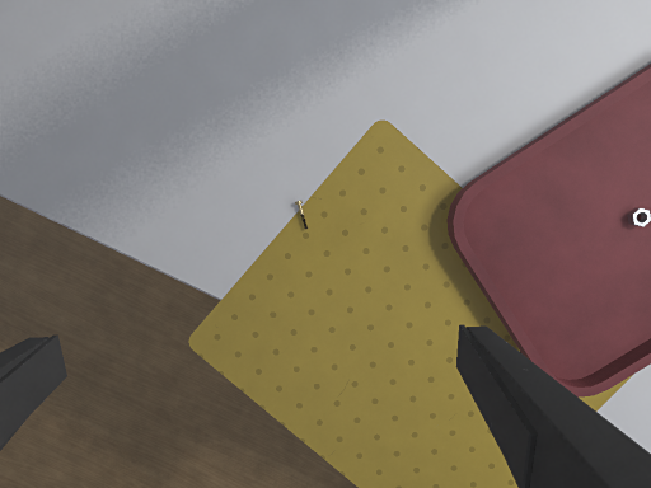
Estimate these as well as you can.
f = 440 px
The depth of the nut near <642, 220> is thirty-four centimetres.
Looking through the camera, the bolt near <301, 212> is about thirty-five centimetres away.
Relative to the camera, the tray near <570, 242> sits at a depth of thirty-five centimetres.
The distance between the camera and the spot at pixel <129, 18> comes out to thirty-four centimetres.
Judging by eye, the spot at pixel <243, 13> is thirty-four centimetres from the camera.
